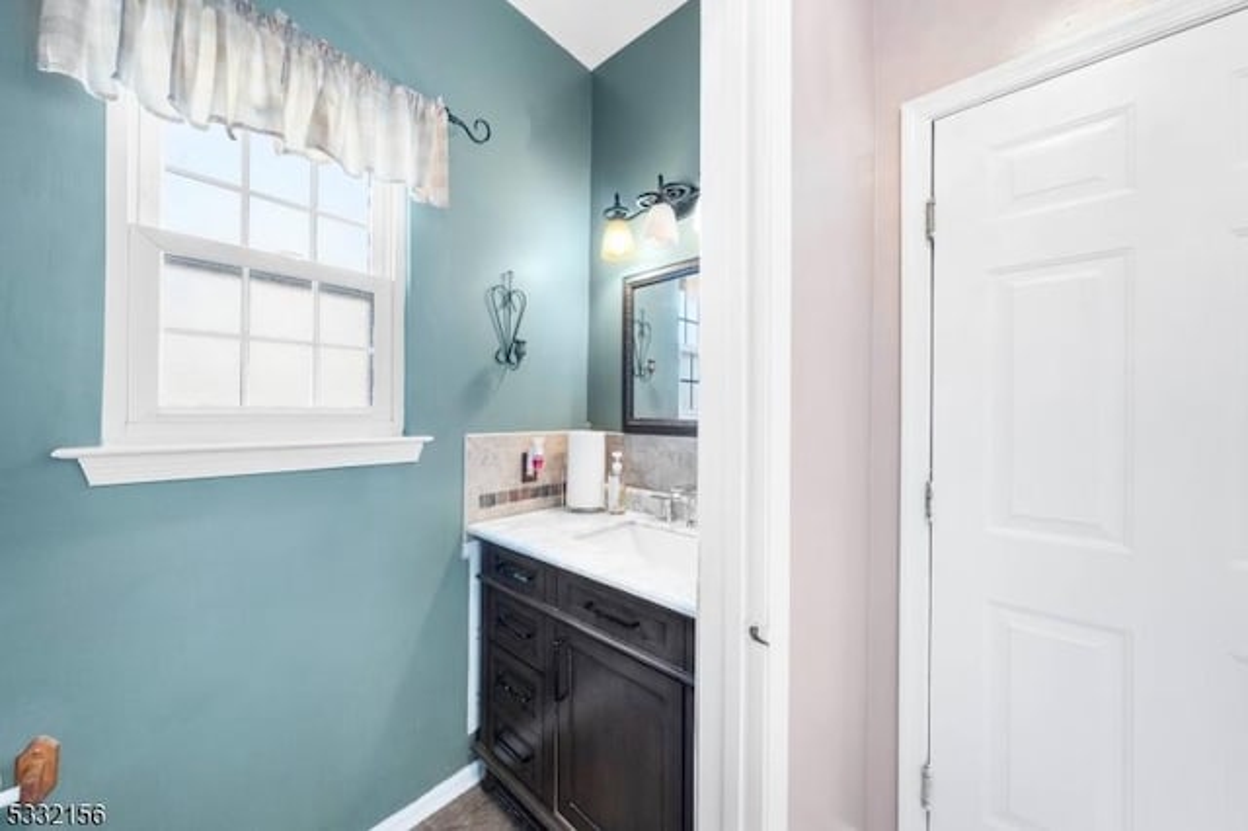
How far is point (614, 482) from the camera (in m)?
1.955
